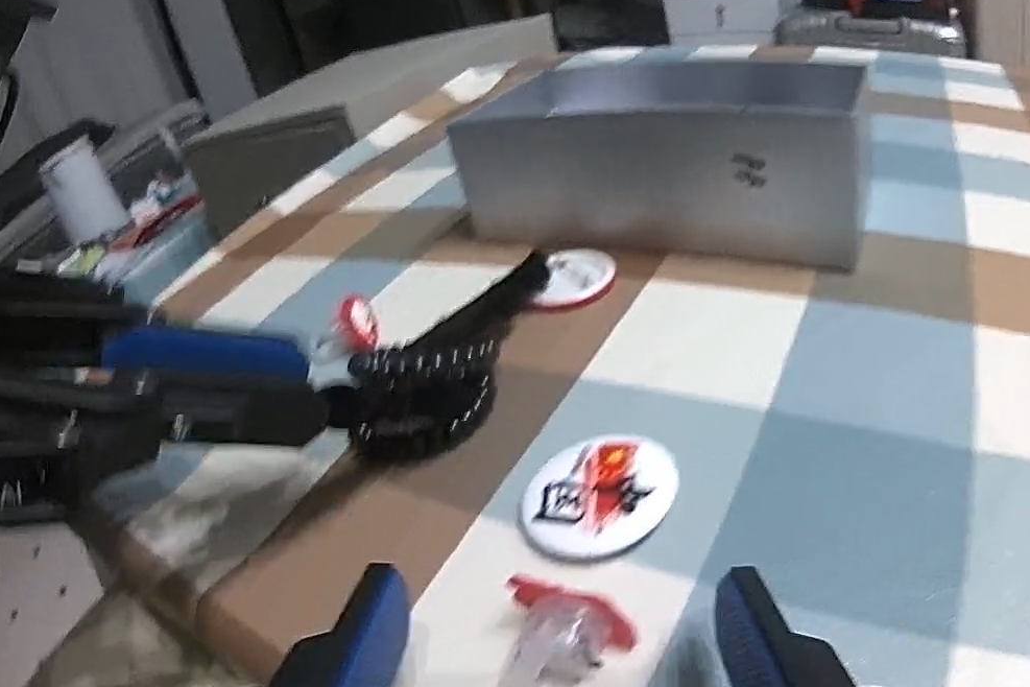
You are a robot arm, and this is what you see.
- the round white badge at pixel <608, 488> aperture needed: 4.3 cm.
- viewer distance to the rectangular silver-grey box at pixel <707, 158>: 22.8 cm.
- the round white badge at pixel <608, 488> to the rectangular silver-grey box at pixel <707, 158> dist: 13.8 cm.
